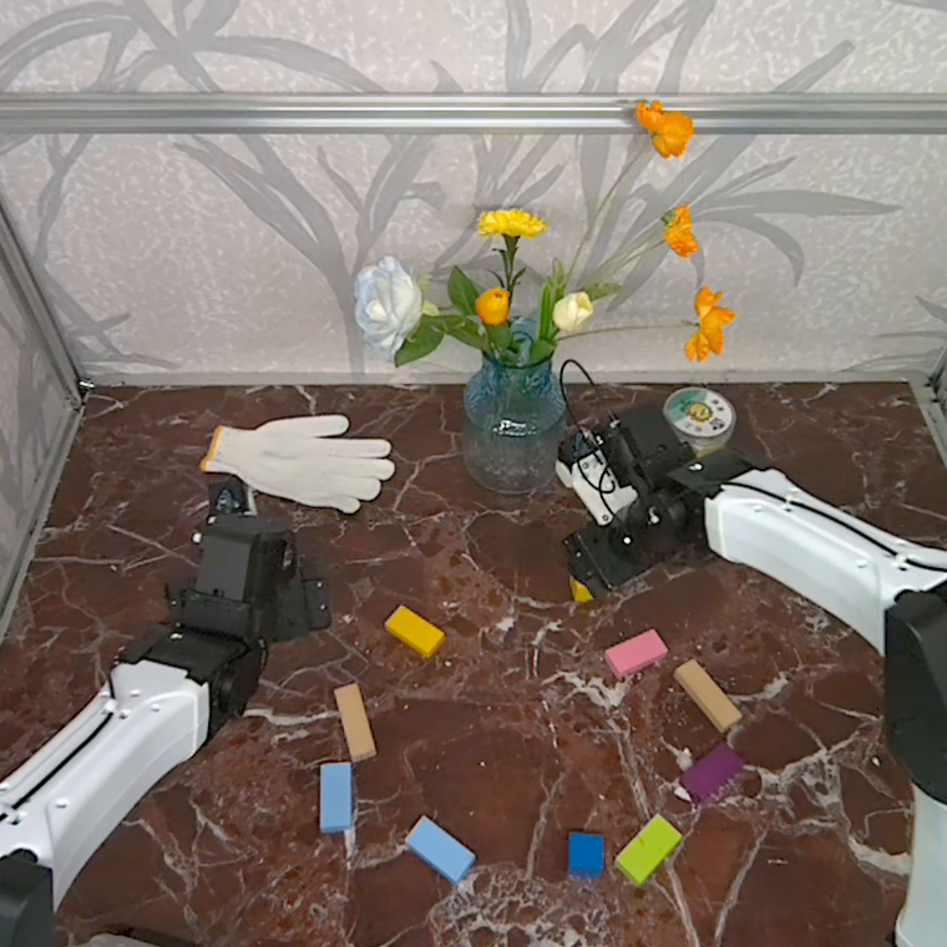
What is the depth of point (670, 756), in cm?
90.9
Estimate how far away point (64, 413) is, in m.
1.266
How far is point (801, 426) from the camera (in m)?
1.191
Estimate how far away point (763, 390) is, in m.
1.229
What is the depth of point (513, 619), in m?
1.006
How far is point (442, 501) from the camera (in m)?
1.113
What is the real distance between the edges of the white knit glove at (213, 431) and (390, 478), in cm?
23.7
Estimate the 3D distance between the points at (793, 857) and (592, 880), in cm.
18.9
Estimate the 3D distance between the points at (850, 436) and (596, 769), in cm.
56.8
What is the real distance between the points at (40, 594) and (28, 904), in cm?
67.5
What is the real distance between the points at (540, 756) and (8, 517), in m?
0.709
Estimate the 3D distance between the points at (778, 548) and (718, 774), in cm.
36.2
